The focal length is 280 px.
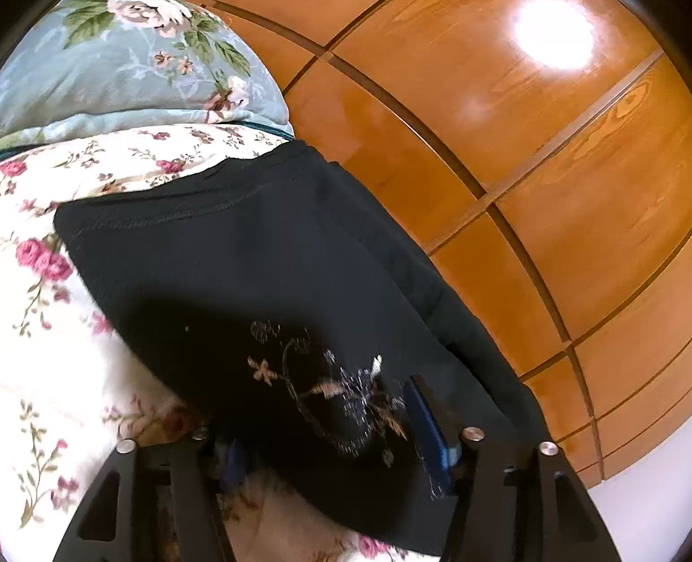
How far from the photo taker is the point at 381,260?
24.0 centimetres

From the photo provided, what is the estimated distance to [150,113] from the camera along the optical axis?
0.17 metres

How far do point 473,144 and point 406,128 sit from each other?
0.11 metres

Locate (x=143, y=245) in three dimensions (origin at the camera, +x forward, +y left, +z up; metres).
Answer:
(0.101, 0.093, 0.018)

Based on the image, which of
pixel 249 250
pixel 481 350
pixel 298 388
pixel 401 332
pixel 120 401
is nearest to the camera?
pixel 120 401

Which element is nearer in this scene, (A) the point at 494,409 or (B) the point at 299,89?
(A) the point at 494,409

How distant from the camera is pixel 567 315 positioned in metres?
0.43

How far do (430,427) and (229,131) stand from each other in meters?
0.31

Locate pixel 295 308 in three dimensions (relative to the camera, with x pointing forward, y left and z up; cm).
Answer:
(14.3, 2.7, -1.4)

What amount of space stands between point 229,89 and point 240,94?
0.076 ft

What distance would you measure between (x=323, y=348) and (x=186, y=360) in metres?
0.07

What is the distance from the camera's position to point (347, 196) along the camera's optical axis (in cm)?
25.1

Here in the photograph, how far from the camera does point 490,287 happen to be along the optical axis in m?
0.46

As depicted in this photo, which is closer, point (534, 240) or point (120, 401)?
point (120, 401)

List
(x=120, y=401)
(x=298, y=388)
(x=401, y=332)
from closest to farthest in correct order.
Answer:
(x=120, y=401), (x=298, y=388), (x=401, y=332)

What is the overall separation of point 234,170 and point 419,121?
1.088 ft

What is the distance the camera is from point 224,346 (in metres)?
0.10

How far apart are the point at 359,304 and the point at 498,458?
135 millimetres

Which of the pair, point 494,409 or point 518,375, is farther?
point 518,375

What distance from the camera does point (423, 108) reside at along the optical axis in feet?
1.21

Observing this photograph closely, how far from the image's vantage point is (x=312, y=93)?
1.297 feet

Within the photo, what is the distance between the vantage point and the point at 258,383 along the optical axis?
103mm

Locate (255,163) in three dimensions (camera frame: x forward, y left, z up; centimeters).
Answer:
(21.3, 7.7, 10.3)
